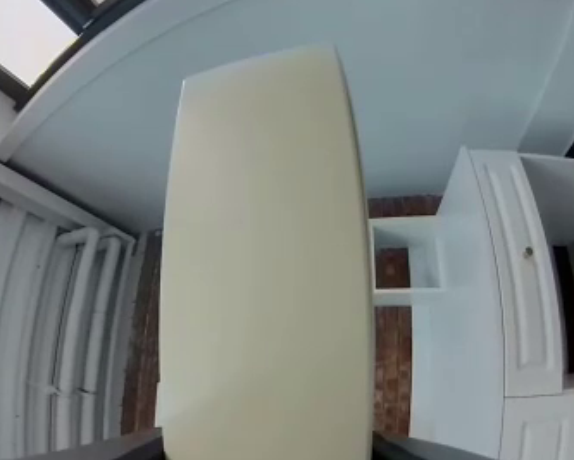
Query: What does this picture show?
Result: A large, smooth cream-coloured slab fills the middle of the view, with a pale wall, white pipes, brown flooring and white cabinets around it.
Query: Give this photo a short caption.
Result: Pale panel in a white-furnished room
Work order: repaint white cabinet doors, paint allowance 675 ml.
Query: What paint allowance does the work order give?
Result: The work order gives a paint allowance of 675 ml.
Query: Tell me how far into the scene the spot at (x=99, y=226) sits, measured from the camera. Measure in inches. Tell me briefly.
Result: Approximately 62.6 inches.
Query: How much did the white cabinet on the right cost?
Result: The photo can't show its price.
Query: does the board located at (x=271, y=355) sit further than 6 inches away from the lens
Result: no
